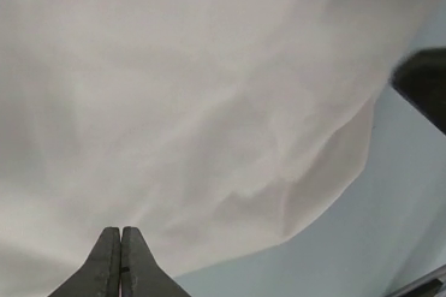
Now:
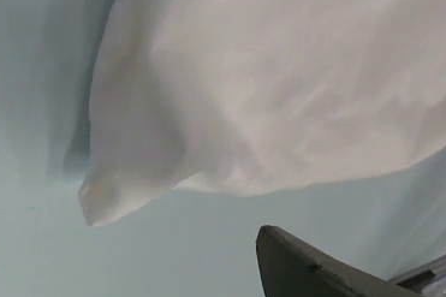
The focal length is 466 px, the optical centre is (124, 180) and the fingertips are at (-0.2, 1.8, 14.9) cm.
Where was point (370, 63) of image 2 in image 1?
[195, 173]
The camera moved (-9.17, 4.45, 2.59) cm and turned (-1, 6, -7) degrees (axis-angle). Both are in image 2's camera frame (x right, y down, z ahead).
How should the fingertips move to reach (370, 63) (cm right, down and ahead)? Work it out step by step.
Match in image 1: (195, 173)
Lens distortion: small
With the camera's turn undone = (195, 173) rotated by (1, -6, 7) degrees = (147, 171)
Disparity in x = 147 - 370 = -223 px
Pixels from centre = 147 - 124 = 23 px
Depth = (focal length * move right - pixels from centre * move ahead) / disparity = (466 * (-9.17) - 23 * 2.59) / (-223) = (-4273.22 - 59.57) / (-223) = -4332.79 / (-223) = 19.4 cm
Right of the camera ~ 10.4 cm
Down from the camera ~ -4.9 cm
Offset = (right, down, depth) - fingertips = (10.4, -4.9, 19.4) - (-0.2, 1.8, 14.9) = (10.6, -6.7, 4.5) cm
Between the fingers? no
